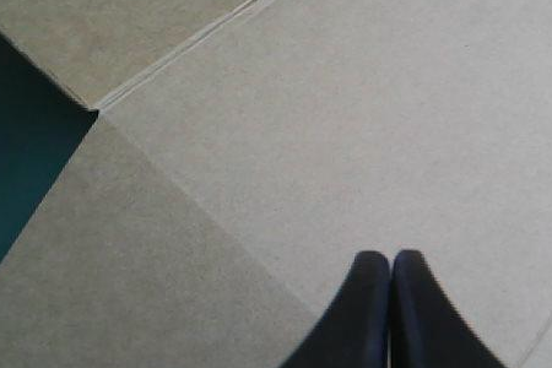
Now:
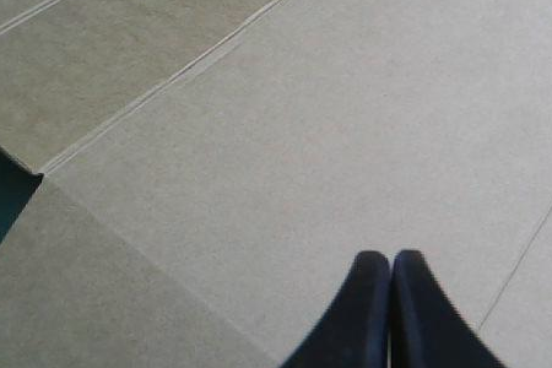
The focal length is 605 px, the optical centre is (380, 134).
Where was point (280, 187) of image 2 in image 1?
[346, 142]
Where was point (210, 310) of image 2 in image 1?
[269, 273]
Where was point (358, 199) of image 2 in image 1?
[430, 163]
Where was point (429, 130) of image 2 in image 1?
[513, 90]
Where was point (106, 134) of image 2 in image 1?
[165, 69]
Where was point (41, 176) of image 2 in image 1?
[96, 112]
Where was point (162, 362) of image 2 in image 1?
[218, 324]
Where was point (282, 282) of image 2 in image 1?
[345, 249]
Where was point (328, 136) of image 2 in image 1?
[400, 89]
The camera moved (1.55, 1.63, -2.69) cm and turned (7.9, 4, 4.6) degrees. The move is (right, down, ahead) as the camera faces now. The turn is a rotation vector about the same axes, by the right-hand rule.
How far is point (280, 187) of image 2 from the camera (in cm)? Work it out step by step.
In image 1: (346, 142)
Lens distortion: small
With the camera's turn undone = (346, 142) rotated by (-7.9, -4, -4.6) degrees = (307, 231)
Disparity in y = 231 − 187 = 44 px
Pixels from centre = 231 − 134 = 97 px
Depth = (focal length × move down − pixels from centre × move ahead) / disparity = (605 × 1.63 − 97 × (-2.69)) / 44 = (986.15 − (-260.93)) / 44 = 1247.08 / 44 = 28.3 cm
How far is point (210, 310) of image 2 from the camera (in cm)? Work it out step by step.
In image 1: (269, 273)
Lens distortion: small
With the camera's turn undone = (269, 273) rotated by (-7.9, -4, -4.6) degrees = (234, 378)
Disparity in y = 378 − 310 = 68 px
Pixels from centre = 378 − 134 = 244 px
Depth = (focal length × move down − pixels from centre × move ahead) / disparity = (605 × 1.63 − 244 × (-2.69)) / 68 = (986.15 − (-656.36)) / 68 = 1642.51 / 68 = 24.2 cm
